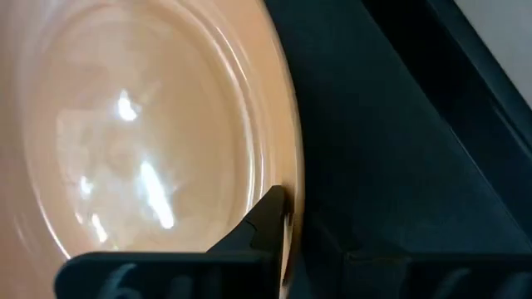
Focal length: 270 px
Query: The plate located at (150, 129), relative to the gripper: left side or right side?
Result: left
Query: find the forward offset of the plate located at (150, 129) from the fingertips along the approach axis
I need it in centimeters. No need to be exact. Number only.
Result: 4
